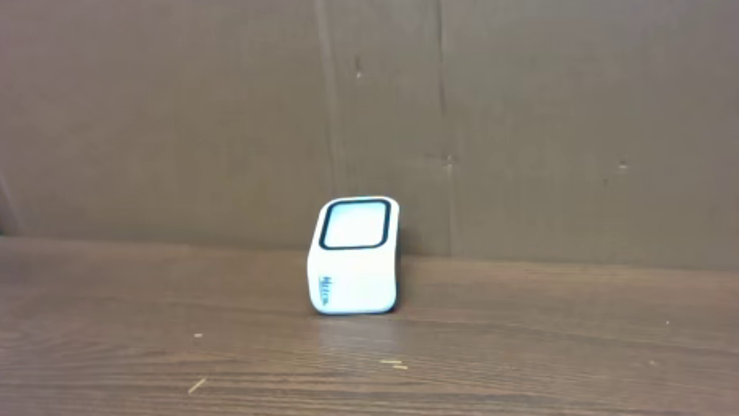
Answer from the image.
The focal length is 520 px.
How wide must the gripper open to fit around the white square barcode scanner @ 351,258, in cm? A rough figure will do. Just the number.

9

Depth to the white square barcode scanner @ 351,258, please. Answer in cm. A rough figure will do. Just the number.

53

